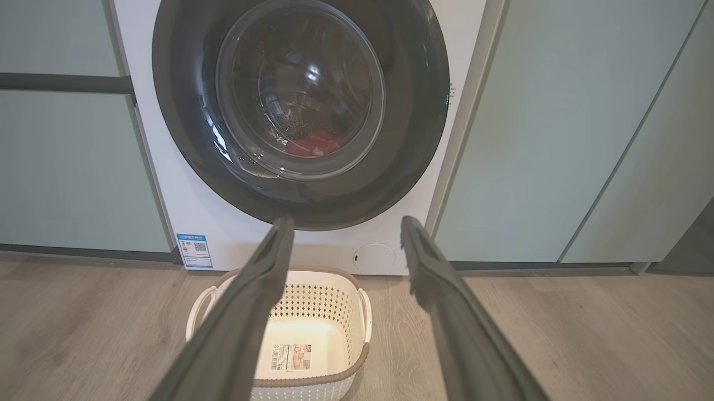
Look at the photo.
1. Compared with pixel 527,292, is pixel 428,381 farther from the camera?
No
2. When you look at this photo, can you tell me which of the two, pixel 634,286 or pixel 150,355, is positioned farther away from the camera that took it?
Pixel 634,286
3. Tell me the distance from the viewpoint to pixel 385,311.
Approx. 683 mm
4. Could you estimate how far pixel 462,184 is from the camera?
Approx. 621 mm
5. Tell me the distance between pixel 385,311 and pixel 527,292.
Approx. 445 mm
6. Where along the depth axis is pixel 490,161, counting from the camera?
Approx. 597 mm
